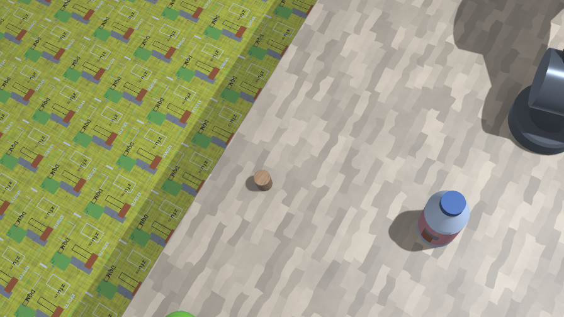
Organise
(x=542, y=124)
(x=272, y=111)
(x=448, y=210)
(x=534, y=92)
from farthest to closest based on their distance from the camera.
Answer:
(x=272, y=111) > (x=542, y=124) > (x=534, y=92) > (x=448, y=210)

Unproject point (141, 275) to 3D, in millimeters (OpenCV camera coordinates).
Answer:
(-367, 306, 1487)

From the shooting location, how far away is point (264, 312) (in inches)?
31.97

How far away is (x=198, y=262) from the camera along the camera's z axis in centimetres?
84.7

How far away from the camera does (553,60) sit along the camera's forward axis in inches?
28.63

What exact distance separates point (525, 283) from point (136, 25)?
1.379 meters

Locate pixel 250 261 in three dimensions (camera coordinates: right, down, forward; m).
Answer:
(-0.046, 0.152, 0.839)

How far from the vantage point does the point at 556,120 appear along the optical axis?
0.789 meters

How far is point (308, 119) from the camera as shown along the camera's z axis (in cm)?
90.9

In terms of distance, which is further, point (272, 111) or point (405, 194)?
point (272, 111)

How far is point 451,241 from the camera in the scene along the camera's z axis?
80.0cm

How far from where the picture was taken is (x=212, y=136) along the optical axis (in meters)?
1.604

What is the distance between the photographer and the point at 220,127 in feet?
5.288

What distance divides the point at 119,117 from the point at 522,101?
115.9 cm

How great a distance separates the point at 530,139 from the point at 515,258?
17.3 cm

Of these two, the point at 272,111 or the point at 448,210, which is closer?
the point at 448,210

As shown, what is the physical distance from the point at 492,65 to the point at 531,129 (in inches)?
5.35
